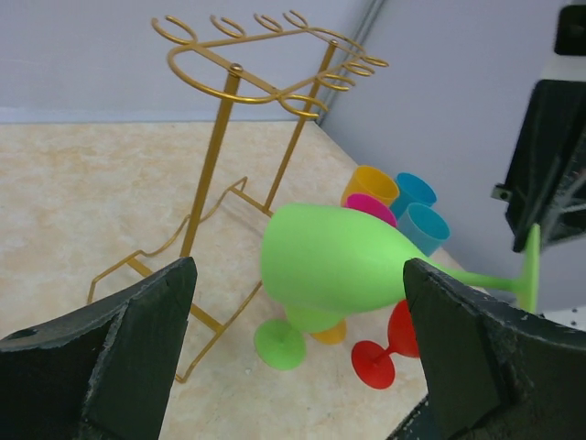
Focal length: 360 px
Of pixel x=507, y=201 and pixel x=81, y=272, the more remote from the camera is pixel x=81, y=272.
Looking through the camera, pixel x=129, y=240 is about 20.4 inches away.
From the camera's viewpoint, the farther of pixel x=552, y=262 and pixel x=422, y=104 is pixel x=422, y=104.
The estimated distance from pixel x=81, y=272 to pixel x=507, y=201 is 19.0 inches.
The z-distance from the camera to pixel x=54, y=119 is 25.0 inches.
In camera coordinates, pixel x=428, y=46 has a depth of 33.2 inches.
